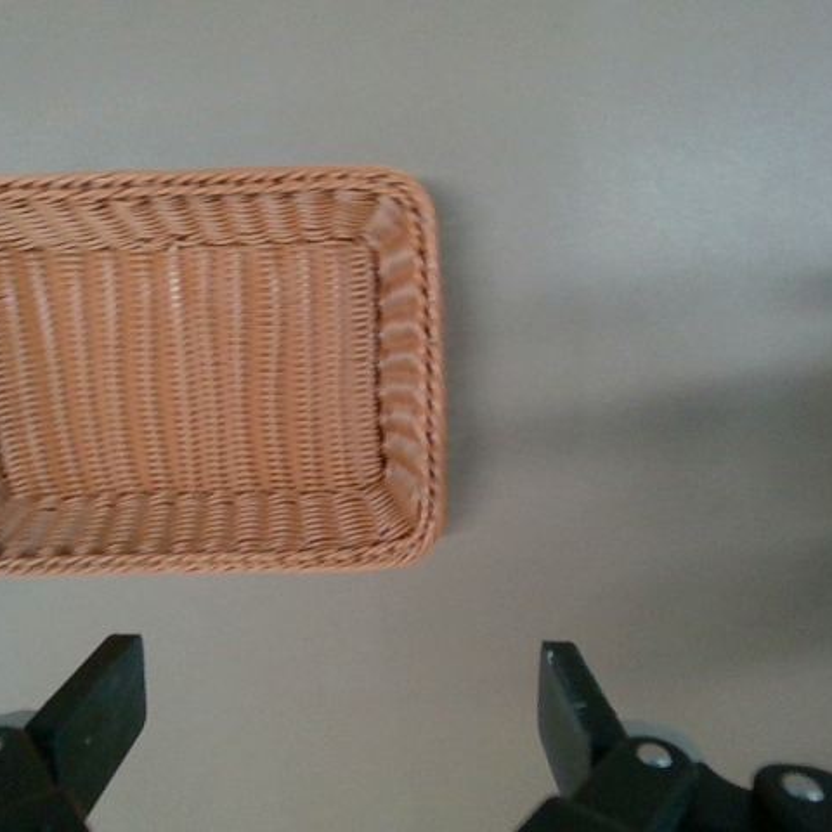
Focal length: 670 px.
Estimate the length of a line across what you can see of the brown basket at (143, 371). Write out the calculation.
Physical size ≈ 24.5 cm
Edge pixels: (144, 171), (153, 570)
Size in pixels = √((153 − 144)² + (570 − 171)²) = 399 px
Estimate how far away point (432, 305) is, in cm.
39.7
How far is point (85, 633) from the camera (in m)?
0.50
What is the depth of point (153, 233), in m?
0.43
